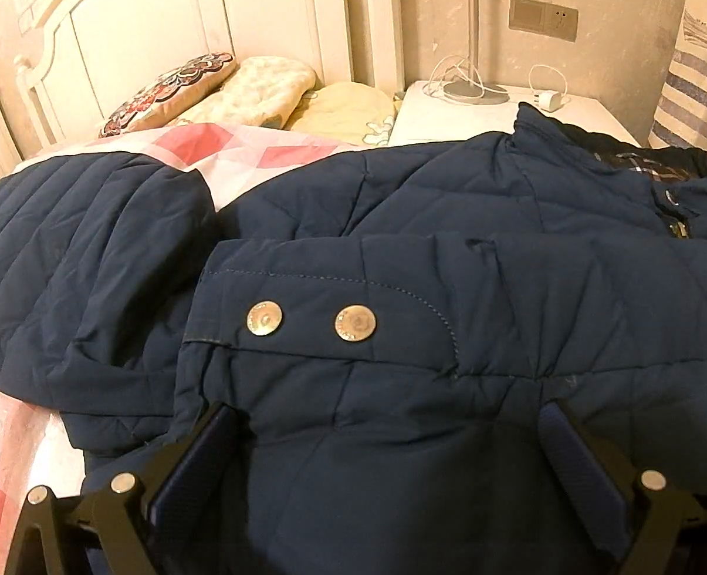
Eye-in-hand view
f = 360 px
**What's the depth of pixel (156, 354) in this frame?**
Approx. 12.9 cm

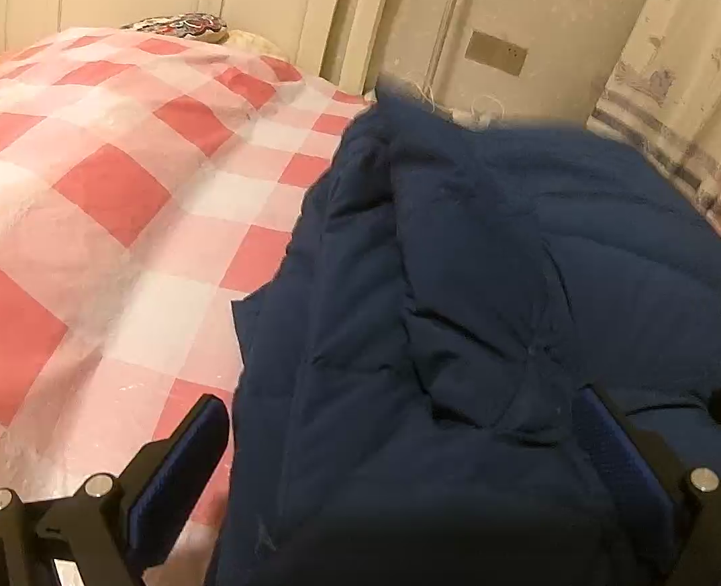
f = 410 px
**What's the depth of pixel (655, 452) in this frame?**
Approx. 7.0 cm

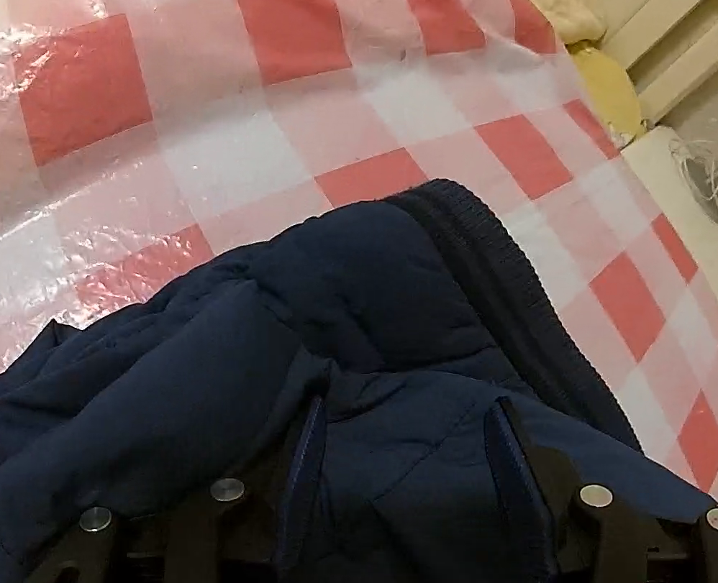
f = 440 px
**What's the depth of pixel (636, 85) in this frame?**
Approx. 77.4 cm

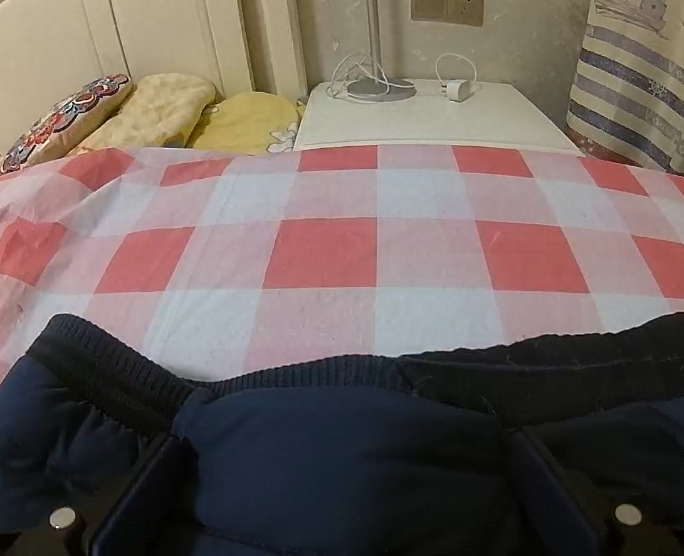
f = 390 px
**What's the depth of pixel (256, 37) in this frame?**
Approx. 79.0 cm

